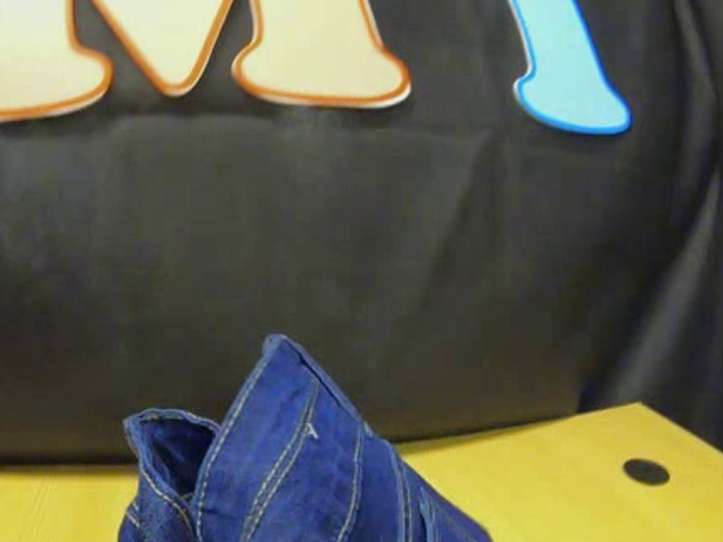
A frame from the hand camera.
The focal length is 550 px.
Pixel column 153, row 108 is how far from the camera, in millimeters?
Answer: 335 mm
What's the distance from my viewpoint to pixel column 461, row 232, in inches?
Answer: 18.2 in
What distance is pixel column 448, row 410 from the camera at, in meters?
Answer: 0.509 m
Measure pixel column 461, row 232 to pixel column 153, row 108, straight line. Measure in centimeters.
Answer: 27.5 cm
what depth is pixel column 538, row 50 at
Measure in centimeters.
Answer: 48.3 cm
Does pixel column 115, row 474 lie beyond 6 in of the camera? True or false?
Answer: true
